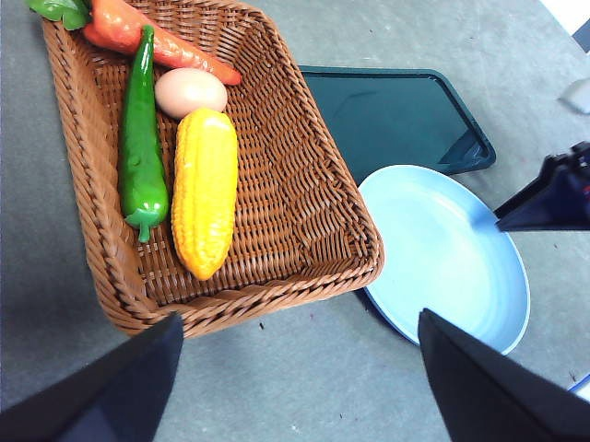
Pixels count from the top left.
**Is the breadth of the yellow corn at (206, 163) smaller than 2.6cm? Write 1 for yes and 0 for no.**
0

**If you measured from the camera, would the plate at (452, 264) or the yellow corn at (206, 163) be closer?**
yellow corn

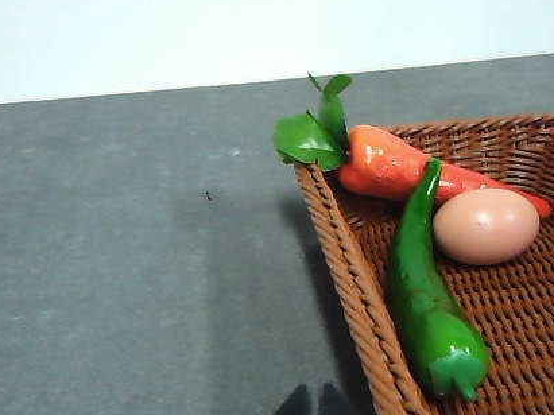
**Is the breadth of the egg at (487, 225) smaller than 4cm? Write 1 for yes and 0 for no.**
0

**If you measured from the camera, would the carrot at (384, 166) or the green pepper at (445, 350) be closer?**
green pepper

